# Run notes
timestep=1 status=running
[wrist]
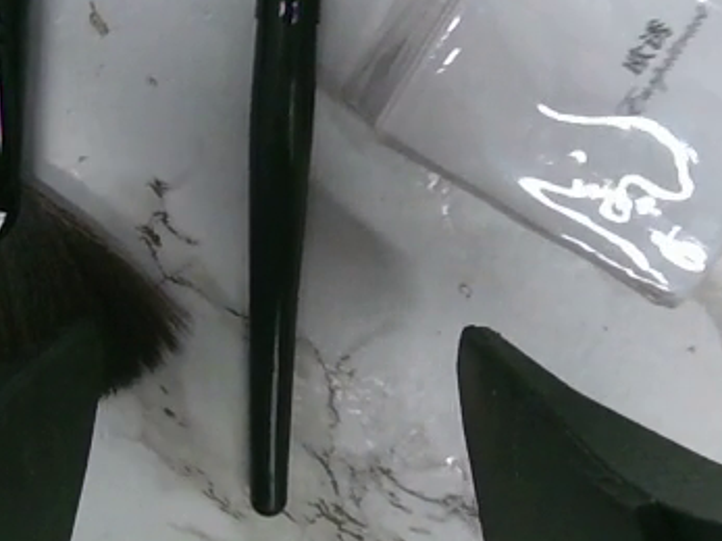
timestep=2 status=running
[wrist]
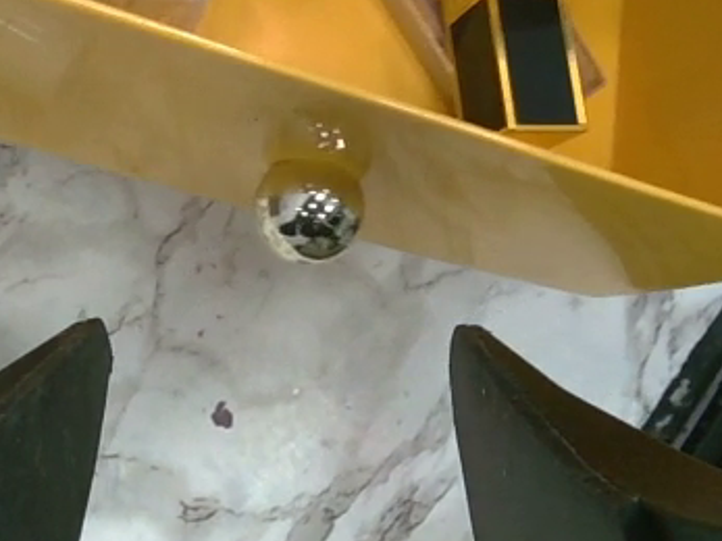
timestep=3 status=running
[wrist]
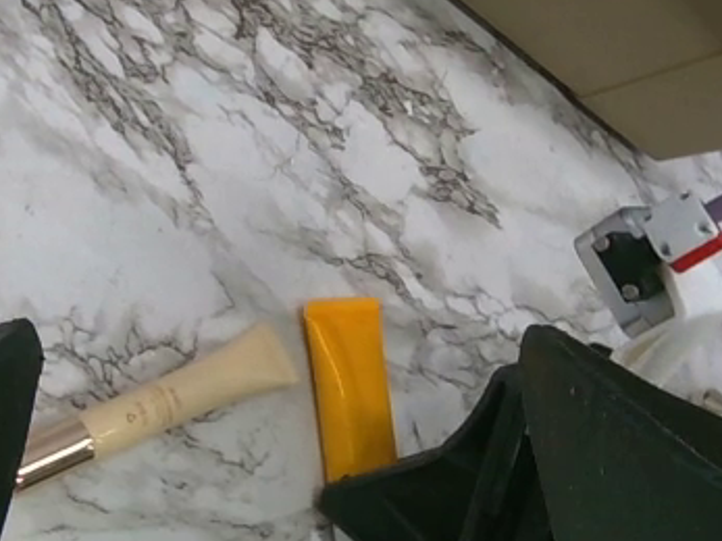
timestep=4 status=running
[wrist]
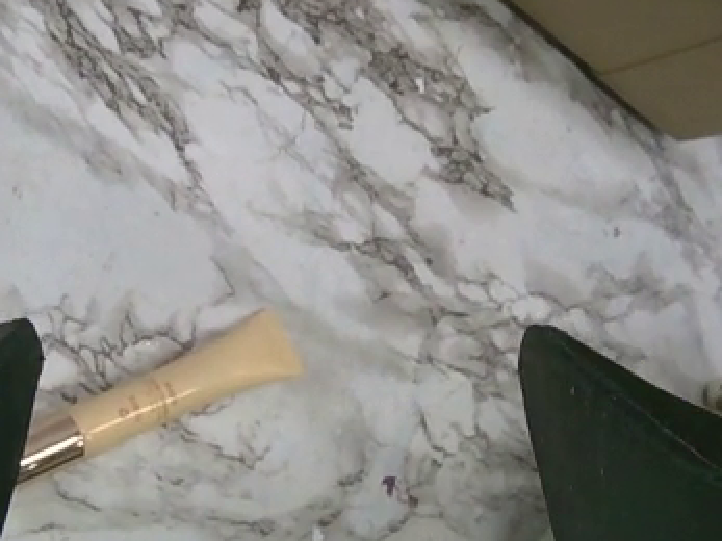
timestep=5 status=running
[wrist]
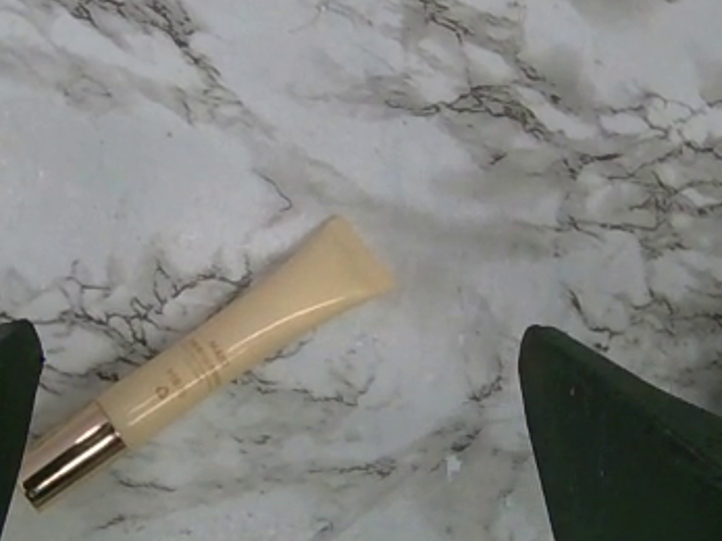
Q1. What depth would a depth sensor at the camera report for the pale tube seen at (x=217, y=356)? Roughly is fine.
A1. 235 mm.

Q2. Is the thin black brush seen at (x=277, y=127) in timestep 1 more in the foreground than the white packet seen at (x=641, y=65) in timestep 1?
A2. No.

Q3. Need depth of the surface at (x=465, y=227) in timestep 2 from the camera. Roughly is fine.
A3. 193 mm.

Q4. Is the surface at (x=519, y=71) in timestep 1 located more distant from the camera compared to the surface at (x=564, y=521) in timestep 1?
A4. Yes.

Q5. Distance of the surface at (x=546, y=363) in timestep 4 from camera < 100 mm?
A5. No.

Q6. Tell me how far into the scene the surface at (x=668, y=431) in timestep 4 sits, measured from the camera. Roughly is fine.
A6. 96 mm.

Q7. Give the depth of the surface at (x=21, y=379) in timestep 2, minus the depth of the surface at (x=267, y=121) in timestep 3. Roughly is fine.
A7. -259 mm.

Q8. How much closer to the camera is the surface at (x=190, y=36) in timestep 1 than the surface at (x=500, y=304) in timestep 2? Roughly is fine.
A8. 196 mm.

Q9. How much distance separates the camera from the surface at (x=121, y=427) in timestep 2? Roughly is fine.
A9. 276 mm.

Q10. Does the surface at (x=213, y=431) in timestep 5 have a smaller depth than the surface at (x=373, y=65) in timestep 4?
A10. Yes.

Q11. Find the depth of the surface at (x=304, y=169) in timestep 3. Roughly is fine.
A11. 381 mm.

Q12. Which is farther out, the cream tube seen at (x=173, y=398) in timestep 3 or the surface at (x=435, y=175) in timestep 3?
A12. The surface at (x=435, y=175) in timestep 3.

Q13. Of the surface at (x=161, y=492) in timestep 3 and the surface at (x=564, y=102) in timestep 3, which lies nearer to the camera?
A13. The surface at (x=161, y=492) in timestep 3.

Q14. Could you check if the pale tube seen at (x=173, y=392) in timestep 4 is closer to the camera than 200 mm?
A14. No.

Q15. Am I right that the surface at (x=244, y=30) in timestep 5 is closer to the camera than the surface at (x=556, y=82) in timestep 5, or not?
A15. Yes.

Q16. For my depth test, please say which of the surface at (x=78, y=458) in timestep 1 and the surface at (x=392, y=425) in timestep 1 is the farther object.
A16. The surface at (x=392, y=425) in timestep 1.

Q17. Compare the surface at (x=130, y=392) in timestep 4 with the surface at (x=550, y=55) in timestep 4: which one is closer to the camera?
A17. The surface at (x=130, y=392) in timestep 4.

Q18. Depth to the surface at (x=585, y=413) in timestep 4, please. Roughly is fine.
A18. 118 mm.

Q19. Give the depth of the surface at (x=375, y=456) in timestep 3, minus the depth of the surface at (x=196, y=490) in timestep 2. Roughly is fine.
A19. 80 mm.

